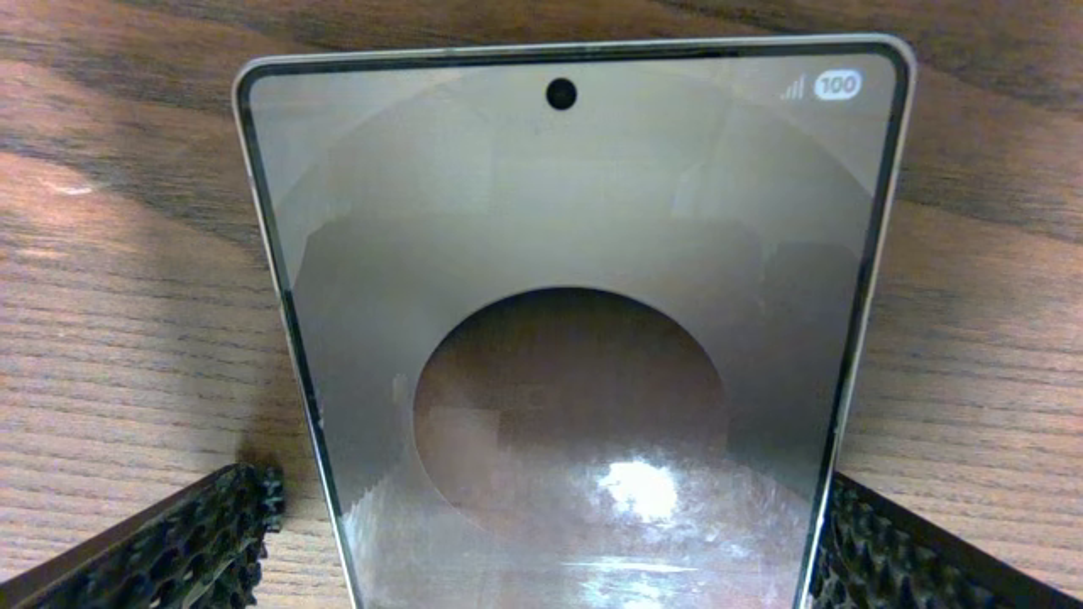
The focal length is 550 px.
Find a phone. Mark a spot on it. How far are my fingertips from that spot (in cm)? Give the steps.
Where the fingertips would meet: pixel (540, 499), depth ≈ 9.5 cm
Phone: pixel (572, 220), depth ≈ 6.9 cm
Ahead = object depth - fingertip depth = 6.9 - 9.5 = -2.6 cm
Right of the fingertips ≈ 0.4 cm
Down from the fingertips ≈ -4.4 cm
Straight-line distance = sqrt(ahead^2 + right^2 + down^2) = sqrt((-2.6)^2 + 0.4^2 + (-4.4)^2) = 5.1 cm
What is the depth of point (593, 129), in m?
0.065
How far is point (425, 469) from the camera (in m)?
0.085
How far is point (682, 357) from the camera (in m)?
0.076
